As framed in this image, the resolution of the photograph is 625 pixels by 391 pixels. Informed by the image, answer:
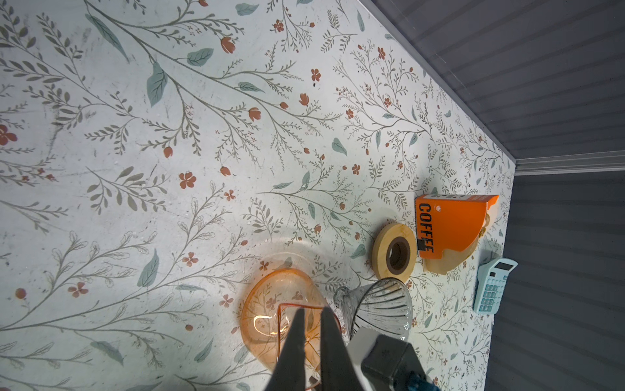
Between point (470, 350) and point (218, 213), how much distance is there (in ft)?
2.24

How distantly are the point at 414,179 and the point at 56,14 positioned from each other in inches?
19.45

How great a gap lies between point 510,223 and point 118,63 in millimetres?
988

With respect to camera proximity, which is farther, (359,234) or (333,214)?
(359,234)

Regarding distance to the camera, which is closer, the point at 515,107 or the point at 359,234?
the point at 359,234

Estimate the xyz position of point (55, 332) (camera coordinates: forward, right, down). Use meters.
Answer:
(0.187, -0.219, 0.109)

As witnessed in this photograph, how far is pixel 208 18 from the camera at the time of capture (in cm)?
24.0

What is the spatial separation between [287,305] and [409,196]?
11.34 inches

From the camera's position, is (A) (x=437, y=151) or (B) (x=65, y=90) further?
(A) (x=437, y=151)

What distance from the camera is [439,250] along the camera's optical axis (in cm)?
40.3

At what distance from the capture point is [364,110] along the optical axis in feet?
1.18

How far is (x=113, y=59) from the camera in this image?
0.20 meters

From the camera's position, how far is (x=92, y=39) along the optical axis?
194 millimetres

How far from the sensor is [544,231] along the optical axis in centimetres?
64.4

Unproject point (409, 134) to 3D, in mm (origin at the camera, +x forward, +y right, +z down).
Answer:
(419, 185, -110)

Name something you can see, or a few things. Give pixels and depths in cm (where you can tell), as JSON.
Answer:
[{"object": "filters", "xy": [448, 262], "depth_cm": 39.7}, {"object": "wooden ring", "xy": [394, 252]}, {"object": "desk", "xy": [135, 135], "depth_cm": 21.1}]

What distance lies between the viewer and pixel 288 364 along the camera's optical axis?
6.5 centimetres

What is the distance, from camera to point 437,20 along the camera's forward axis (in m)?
0.39
